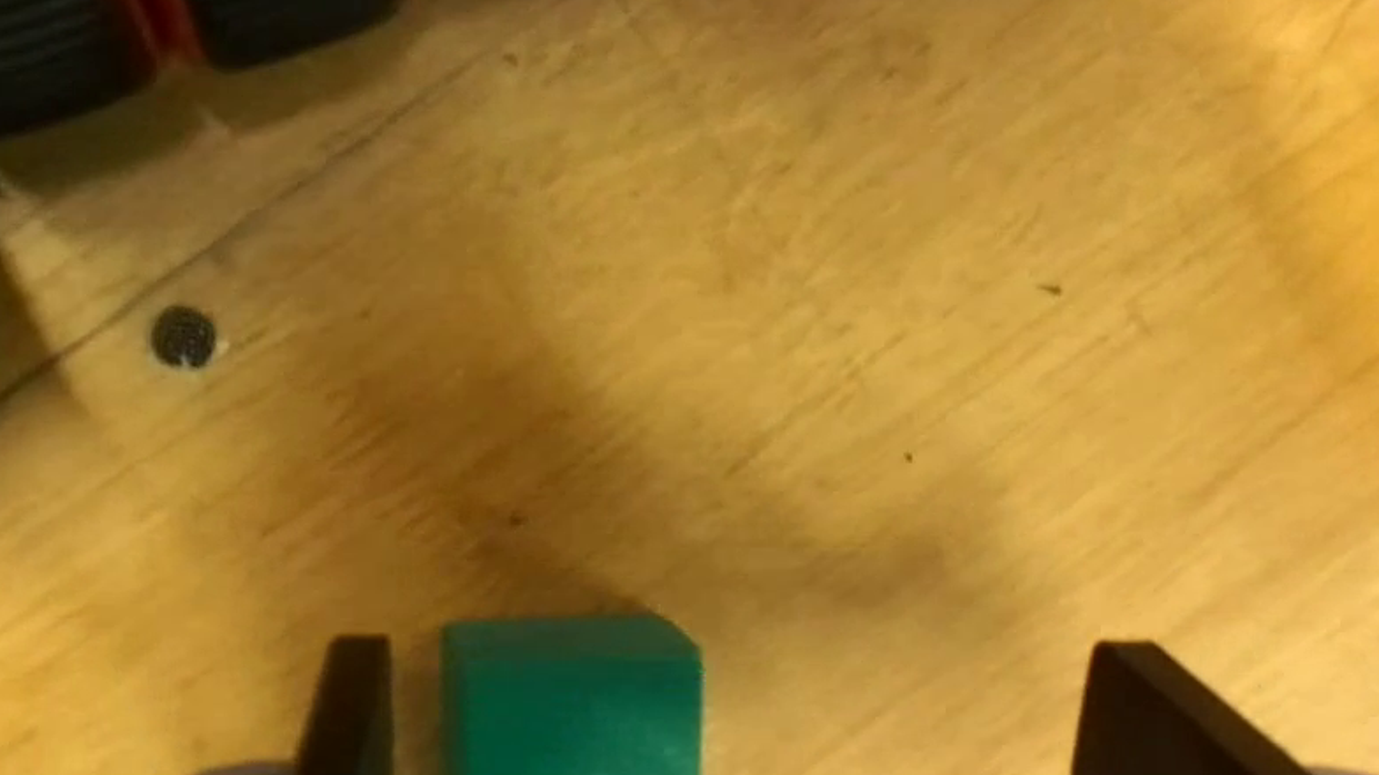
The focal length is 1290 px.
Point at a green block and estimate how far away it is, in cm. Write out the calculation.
Position in the image: (569, 693)
Edge pixels: (444, 750), (700, 742)
Size in pixels = √((700 − 444)² + (750 − 742)²) = 256 px
Physical size ≈ 3.5 cm
Depth = focal length × physical size ÷ size in pixels = 1290 × 3.5 ÷ 256 = 17.6 cm
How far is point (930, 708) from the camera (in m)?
0.209
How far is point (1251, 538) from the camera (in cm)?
21.2
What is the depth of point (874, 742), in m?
0.209
